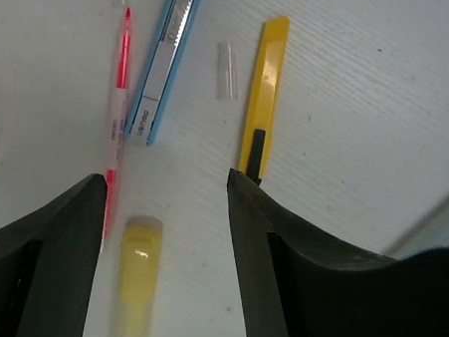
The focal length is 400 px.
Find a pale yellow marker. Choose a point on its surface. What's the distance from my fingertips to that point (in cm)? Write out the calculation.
Where the fingertips would meet: pixel (166, 181), depth ≈ 14.9 cm
Pale yellow marker: pixel (132, 287), depth ≈ 23.9 cm
Ahead = object depth − fingertip depth = 23.9 − 14.9 = 9.0 cm
Right of the fingertips ≈ -2.4 cm
Down from the fingertips ≈ 7.6 cm
Distance = √(ahead² + right² + down²) = √(9.0² + (-2.4)² + 7.6²) = 12.0 cm
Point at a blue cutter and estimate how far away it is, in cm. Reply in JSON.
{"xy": [178, 18], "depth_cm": 21.7}
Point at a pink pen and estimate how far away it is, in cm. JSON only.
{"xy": [117, 113], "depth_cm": 22.8}
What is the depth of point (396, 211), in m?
0.24
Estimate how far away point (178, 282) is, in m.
0.25
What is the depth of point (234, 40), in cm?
22.5
